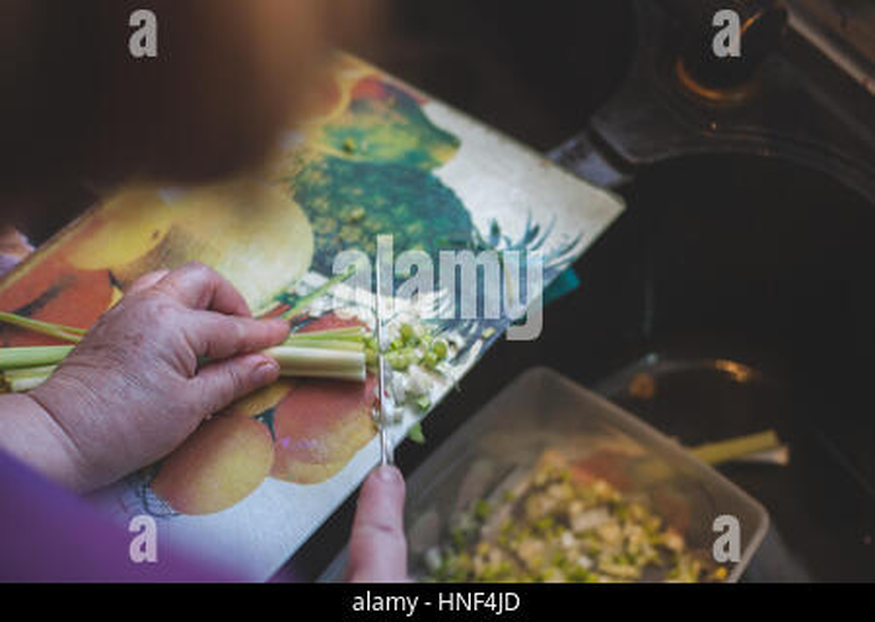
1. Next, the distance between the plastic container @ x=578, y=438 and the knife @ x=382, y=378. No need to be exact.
roughly 159 mm
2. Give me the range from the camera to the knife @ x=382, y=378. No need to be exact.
roughly 587 mm
